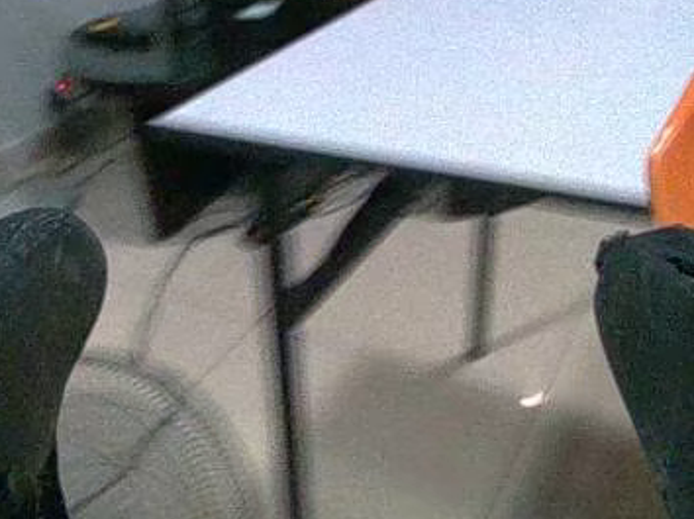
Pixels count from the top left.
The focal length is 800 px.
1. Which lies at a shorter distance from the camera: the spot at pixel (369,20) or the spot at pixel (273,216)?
the spot at pixel (273,216)
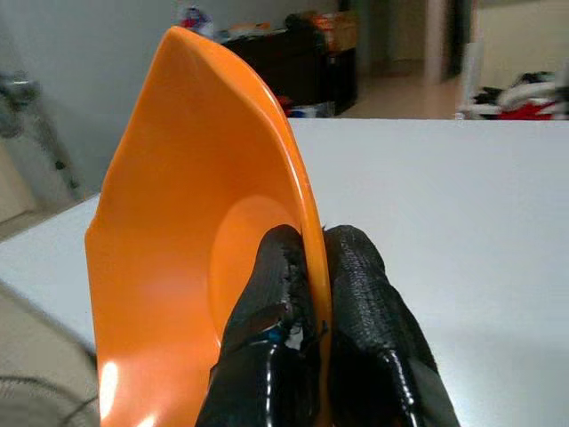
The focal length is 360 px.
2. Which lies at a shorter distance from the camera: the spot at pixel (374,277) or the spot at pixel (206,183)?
the spot at pixel (374,277)
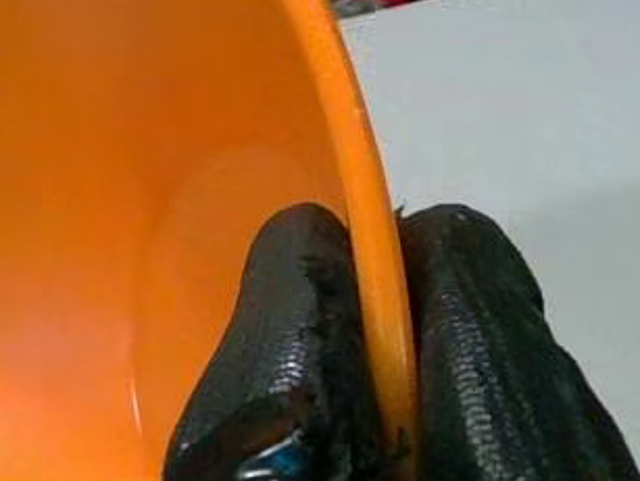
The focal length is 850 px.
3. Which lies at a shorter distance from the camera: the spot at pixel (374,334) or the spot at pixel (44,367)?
the spot at pixel (374,334)
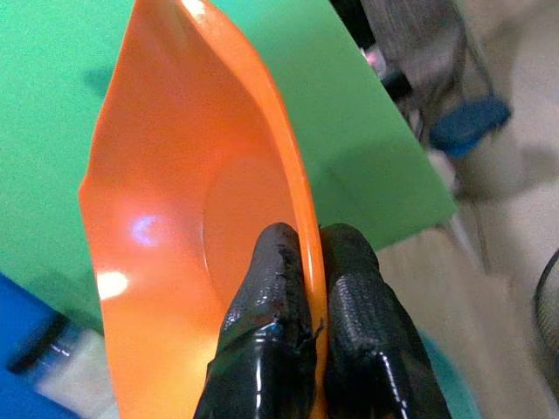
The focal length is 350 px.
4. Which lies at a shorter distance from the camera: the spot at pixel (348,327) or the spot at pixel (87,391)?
the spot at pixel (348,327)
